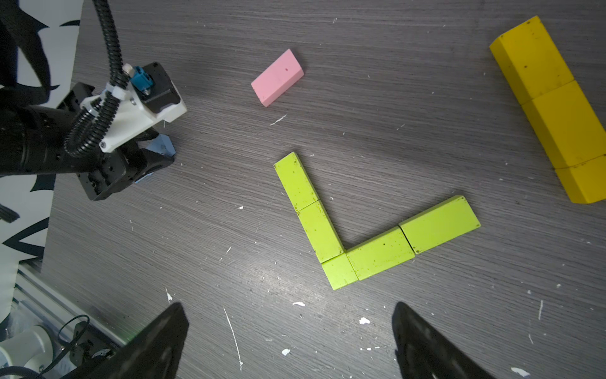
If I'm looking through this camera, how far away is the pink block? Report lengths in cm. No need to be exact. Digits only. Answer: 25
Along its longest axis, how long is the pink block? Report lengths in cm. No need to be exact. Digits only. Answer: 6
